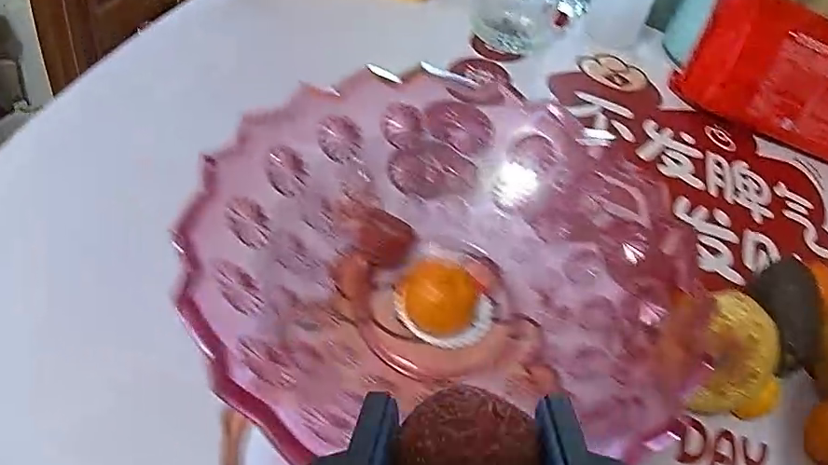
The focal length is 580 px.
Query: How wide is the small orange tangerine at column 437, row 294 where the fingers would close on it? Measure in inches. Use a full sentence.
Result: The small orange tangerine at column 437, row 294 has a width of 1.6 in.
